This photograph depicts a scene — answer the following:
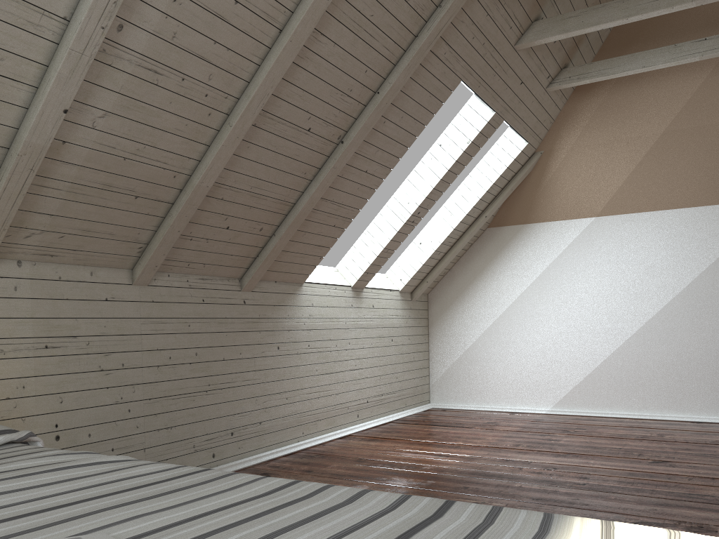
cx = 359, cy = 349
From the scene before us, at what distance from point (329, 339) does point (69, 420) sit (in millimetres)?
1621

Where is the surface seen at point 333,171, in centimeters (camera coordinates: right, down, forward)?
(-11, -74, 255)

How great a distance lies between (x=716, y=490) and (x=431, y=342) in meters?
2.55

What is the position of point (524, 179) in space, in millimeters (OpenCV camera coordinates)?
(1072, -1110, 4019)

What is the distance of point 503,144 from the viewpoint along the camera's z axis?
3781 mm

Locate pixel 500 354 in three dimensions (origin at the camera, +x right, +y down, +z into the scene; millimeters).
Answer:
(992, 31, 4349)

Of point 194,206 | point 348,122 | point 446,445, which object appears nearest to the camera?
point 194,206

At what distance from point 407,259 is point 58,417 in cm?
263

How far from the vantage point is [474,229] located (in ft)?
13.4

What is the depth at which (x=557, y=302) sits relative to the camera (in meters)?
4.14

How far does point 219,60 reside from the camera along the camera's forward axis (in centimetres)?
182

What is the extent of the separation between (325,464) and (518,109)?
6.96 ft

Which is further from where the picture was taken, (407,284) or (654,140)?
(407,284)

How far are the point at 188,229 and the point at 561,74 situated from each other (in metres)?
2.21

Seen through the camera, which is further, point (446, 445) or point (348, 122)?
point (446, 445)

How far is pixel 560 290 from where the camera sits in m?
4.12

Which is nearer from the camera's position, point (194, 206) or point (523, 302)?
point (194, 206)

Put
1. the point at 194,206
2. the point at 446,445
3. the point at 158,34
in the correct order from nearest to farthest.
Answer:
the point at 158,34 → the point at 194,206 → the point at 446,445

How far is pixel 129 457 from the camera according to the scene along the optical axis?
0.84 meters

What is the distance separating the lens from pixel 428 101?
269cm

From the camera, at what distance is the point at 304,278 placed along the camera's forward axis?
3169mm

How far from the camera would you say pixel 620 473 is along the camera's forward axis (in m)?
2.52

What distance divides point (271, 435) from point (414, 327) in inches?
68.1
